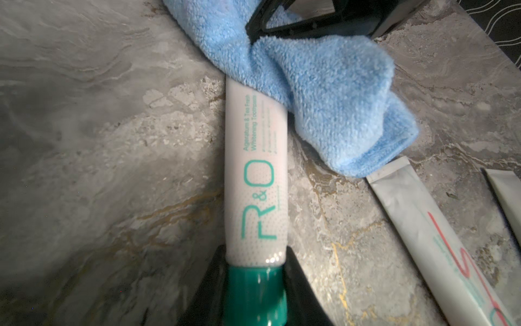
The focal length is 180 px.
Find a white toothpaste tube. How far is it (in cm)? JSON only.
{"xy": [469, 302], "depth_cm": 11.3}
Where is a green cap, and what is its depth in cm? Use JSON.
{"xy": [256, 306], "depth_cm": 7.2}
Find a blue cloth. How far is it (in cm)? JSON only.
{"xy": [328, 76], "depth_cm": 10.8}
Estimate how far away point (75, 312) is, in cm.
7.7
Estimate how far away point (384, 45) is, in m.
0.214
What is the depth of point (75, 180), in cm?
9.0
